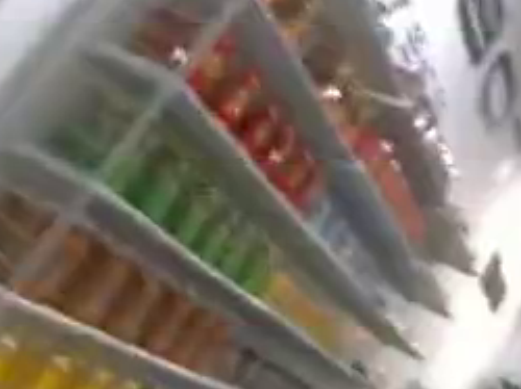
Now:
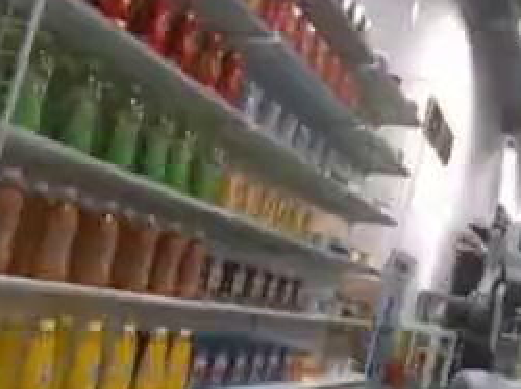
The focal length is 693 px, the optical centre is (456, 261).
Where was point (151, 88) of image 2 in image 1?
[232, 183]
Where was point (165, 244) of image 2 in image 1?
[196, 318]
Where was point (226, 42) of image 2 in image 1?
[312, 159]
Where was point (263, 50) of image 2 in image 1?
[344, 174]
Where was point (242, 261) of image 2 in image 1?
[262, 353]
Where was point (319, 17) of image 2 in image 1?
[407, 157]
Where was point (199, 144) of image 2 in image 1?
[257, 240]
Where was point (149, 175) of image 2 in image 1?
[203, 255]
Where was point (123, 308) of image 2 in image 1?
[135, 366]
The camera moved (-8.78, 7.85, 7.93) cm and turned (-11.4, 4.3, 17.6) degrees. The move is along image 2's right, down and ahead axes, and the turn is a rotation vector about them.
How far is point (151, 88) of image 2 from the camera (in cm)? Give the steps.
In image 1: (232, 183)
Lens distortion: small
With the camera's turn undone = (232, 183) rotated by (11.4, -4.3, -17.6) degrees = (129, 122)
Disparity in y = 122 − 88 = 34 px
Pixels from centre = 122 − 261 = -139 px
Depth = (focal length × move down − pixels from centre × move ahead) ÷ disparity = (693 × 7.85 − (-139) × 7.93) ÷ 34 = (5440.05 − (-1102.27)) ÷ 34 = 6542.32 ÷ 34 = 192.4 cm
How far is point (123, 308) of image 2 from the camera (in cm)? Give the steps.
In image 1: (135, 366)
Lens distortion: small
With the camera's turn undone = (135, 366) rotated by (11.4, -4.3, -17.6) degrees = (106, 332)
Disparity in y = 332 − 308 = 24 px
Pixels from centre = 332 − 261 = 71 px
Depth = (focal length × move down − pixels from centre × move ahead) ÷ disparity = (693 × 7.85 − 71 × 7.93) ÷ 24 = (5440.05 − 563.03) ÷ 24 = 4877.02 ÷ 24 = 203.2 cm
